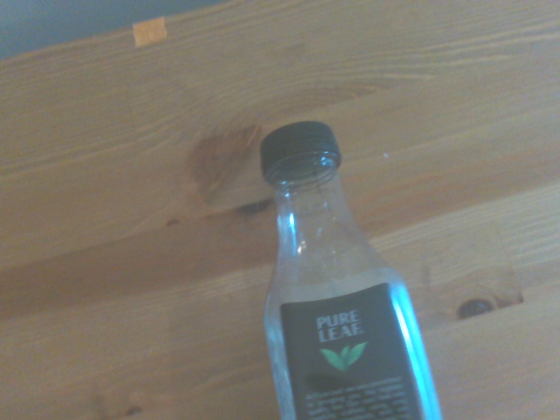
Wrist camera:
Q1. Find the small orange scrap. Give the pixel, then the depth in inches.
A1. (150, 32), 13.4 inches

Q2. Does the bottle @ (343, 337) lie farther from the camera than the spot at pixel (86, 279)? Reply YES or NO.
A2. NO

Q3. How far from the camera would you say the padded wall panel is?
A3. not found

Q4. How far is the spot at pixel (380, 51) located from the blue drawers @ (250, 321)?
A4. blue drawers not visible

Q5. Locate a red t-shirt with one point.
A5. can't see any red t-shirt

